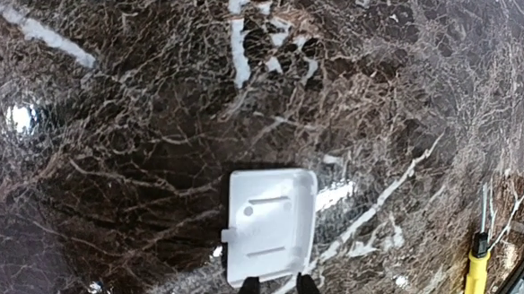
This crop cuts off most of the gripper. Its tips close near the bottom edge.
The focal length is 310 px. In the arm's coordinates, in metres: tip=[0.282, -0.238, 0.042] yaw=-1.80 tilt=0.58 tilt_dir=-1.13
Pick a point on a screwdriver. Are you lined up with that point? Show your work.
Screwdriver: at (479, 255)
Where the gripper would land: (248, 255)
Offset right in the picture ≈ 0.190 m
Offset up in the picture ≈ -0.062 m
Picture right, in the arm's axes = (cos(yaw), sin(yaw)) = (cos(-1.80), sin(-1.80)) = (-0.227, -0.974)
Picture up, in the arm's axes = (-sin(yaw), cos(yaw)) = (0.974, -0.227)
Move = offset right × picture right + offset up × picture up = 0.190 × (-0.227, -0.974) + (-0.062) × (0.974, -0.227) = (-0.104, -0.171) m
Goal = tip + move = (0.282, -0.238) + (-0.104, -0.171) = (0.178, -0.409) m
Distance to move = √((-0.104)² + (-0.171)²) = 0.200 m
Lined up (within 0.02 m)? 0.200 ≥ 0.02, so no
